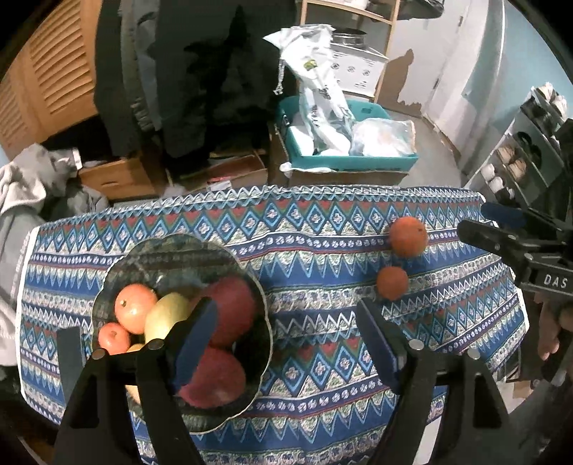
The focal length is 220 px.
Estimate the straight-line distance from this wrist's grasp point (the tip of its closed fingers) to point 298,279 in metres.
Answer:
0.139

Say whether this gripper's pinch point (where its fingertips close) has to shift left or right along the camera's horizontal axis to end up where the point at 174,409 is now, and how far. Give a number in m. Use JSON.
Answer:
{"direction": "left", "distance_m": 0.032}

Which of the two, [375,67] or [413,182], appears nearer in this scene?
[375,67]

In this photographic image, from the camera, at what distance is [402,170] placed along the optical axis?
0.520 metres

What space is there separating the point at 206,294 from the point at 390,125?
1.805 feet

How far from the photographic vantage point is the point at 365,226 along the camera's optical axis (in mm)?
339

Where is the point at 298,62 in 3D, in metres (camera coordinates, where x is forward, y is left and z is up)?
(0.328, -0.027, 0.355)

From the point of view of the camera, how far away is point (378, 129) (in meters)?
0.472

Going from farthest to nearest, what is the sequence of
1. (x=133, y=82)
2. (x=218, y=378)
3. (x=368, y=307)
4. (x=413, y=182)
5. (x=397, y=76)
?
(x=397, y=76)
(x=413, y=182)
(x=133, y=82)
(x=218, y=378)
(x=368, y=307)

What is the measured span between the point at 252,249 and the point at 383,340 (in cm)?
23.6

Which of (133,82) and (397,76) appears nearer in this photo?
(133,82)

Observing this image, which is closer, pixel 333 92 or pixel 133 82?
pixel 133 82

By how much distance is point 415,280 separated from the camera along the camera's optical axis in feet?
1.027

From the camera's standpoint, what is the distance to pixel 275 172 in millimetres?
608

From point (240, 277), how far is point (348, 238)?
18.1 centimetres

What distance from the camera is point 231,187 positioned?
64.4cm

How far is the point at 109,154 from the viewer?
0.575 meters

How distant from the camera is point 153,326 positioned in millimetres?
188

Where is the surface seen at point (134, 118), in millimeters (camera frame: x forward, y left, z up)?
(373, 363, 295)

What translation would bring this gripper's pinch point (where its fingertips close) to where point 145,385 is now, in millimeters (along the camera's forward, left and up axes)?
(-82, 45, -12)

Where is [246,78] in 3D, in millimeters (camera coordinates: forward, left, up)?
(407, 90, 382)

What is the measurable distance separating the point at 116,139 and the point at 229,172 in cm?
40.0

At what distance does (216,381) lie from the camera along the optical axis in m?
0.165

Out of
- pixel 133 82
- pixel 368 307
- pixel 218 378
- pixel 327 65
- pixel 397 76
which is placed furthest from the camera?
pixel 397 76

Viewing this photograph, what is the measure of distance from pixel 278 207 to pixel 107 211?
30.3cm

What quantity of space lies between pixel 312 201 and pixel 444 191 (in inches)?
12.99

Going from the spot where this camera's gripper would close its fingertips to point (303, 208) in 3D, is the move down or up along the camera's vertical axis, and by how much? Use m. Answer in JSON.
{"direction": "up", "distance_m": 0.084}
